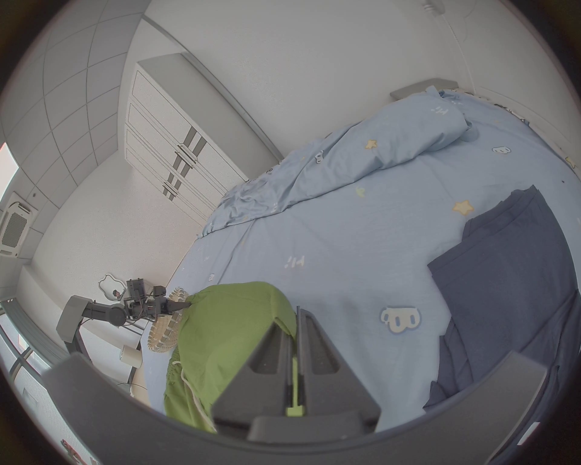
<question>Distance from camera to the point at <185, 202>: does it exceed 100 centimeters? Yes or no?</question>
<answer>yes</answer>
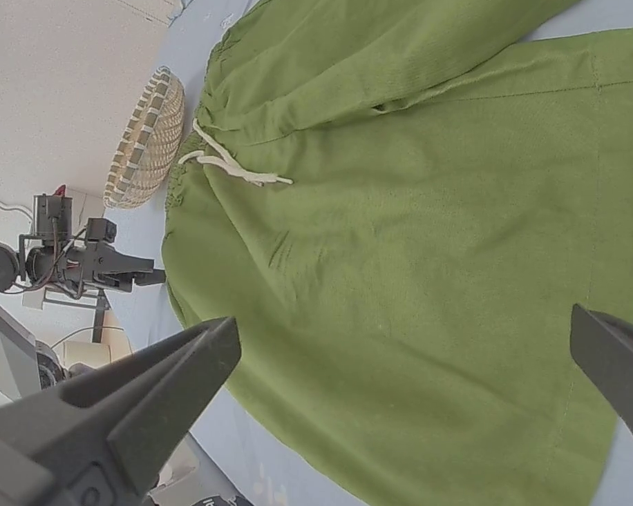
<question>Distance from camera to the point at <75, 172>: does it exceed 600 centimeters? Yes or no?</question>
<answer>no</answer>
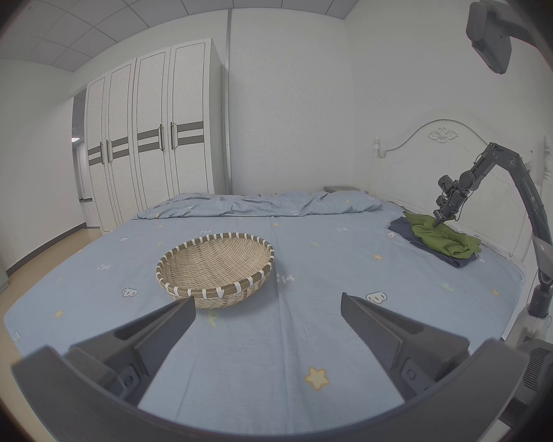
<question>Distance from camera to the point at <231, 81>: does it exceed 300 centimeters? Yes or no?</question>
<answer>no</answer>
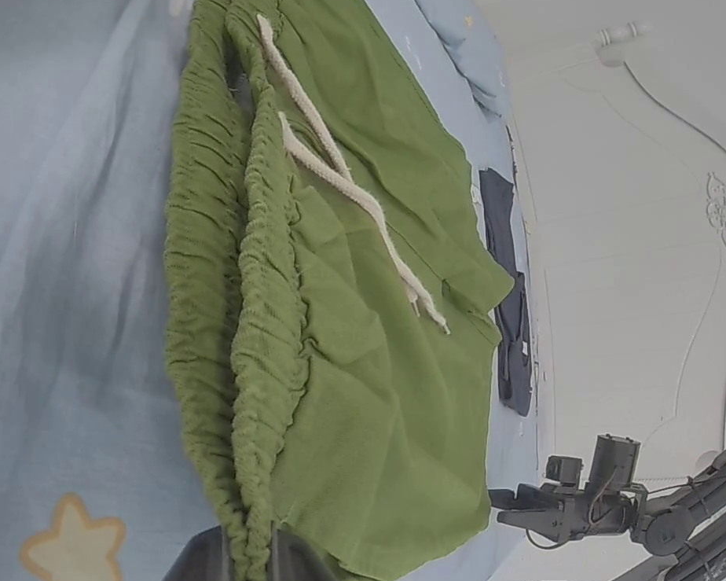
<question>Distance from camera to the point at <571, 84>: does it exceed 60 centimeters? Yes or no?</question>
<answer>yes</answer>
